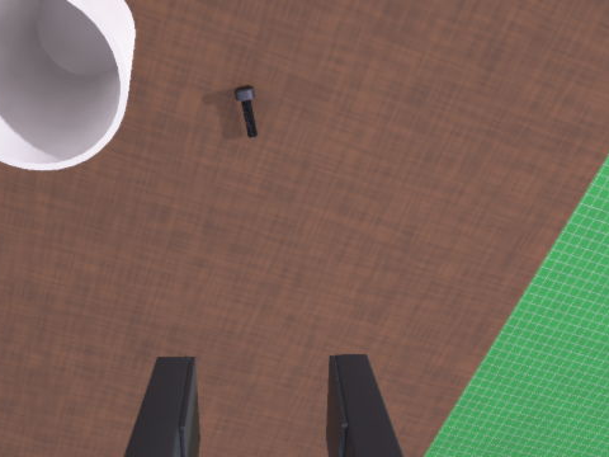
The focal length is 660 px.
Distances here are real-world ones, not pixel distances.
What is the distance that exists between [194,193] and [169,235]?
34 millimetres

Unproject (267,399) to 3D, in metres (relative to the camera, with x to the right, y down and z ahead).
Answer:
(-0.028, 0.127, 0.493)

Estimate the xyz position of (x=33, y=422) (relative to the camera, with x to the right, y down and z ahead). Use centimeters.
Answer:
(-20.2, 14.5, 48.4)

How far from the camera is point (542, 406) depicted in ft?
5.513

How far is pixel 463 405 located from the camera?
65.23 inches

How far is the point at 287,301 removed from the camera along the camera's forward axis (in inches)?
17.89

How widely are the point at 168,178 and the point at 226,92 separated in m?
0.066

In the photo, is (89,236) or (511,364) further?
(511,364)

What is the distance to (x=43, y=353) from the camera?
457 millimetres

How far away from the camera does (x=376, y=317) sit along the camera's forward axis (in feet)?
1.533

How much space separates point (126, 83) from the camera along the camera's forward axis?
268 millimetres

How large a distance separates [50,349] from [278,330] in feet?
0.528

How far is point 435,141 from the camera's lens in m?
0.410

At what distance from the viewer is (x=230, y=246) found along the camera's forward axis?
431 mm

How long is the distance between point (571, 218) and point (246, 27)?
1.228 m

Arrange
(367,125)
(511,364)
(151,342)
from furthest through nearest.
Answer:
(511,364) → (151,342) → (367,125)
